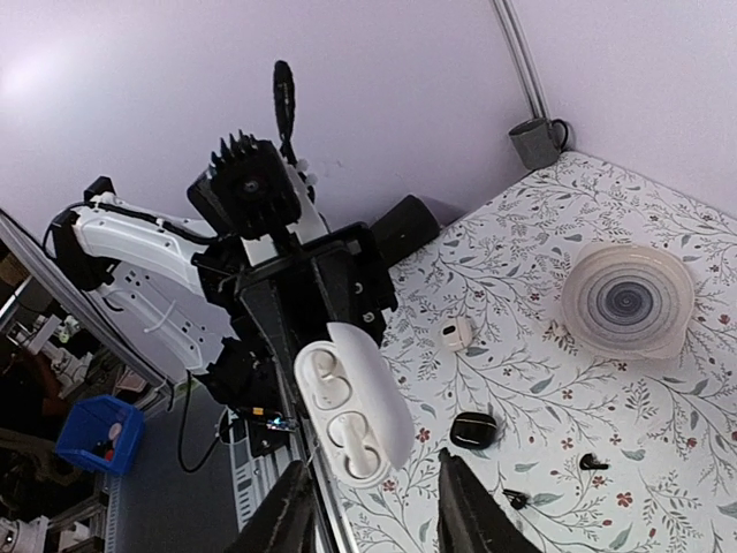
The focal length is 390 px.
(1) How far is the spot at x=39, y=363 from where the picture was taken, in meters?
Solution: It's about 1.075 m away.
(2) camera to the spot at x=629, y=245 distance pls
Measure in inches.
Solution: That's 18.8 in.
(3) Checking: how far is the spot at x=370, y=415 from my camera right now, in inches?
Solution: Approximately 5.4 in.
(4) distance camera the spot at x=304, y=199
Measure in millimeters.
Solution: Depth: 225 mm.
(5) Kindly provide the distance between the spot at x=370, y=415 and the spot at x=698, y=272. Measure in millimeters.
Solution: About 526 mm, straight-line.
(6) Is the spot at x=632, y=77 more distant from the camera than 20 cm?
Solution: yes
